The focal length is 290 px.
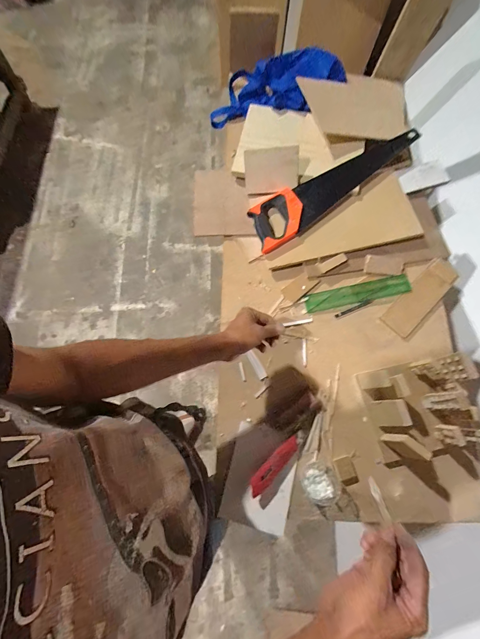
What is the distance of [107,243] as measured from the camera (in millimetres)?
1640

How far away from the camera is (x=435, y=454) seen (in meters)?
0.60

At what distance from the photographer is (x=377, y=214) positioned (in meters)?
0.72

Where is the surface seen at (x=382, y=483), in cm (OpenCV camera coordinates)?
(28.4, 32.9, 57.6)

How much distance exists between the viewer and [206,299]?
1.49 meters

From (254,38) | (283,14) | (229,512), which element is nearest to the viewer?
(229,512)

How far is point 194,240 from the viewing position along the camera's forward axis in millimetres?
1579

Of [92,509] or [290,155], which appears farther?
[290,155]

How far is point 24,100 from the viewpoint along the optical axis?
139.7cm

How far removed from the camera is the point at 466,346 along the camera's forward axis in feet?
3.01

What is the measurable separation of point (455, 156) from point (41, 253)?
1.97 meters

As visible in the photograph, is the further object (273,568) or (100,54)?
(100,54)

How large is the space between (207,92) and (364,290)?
4.947 ft

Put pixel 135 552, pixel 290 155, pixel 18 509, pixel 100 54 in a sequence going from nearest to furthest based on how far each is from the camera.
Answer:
pixel 18 509 < pixel 135 552 < pixel 290 155 < pixel 100 54

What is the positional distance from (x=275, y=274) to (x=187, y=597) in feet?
1.88

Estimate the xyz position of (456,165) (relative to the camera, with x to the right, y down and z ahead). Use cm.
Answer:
(74.8, -53.2, 99.7)

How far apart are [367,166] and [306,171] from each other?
0.15 metres

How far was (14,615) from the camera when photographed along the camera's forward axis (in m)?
0.16

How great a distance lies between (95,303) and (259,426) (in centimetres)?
125.9

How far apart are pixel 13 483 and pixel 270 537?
1357mm

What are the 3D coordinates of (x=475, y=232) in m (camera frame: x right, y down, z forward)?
(0.787, -0.291, 0.964)

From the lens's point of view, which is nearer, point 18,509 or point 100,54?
point 18,509

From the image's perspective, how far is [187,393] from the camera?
1389mm
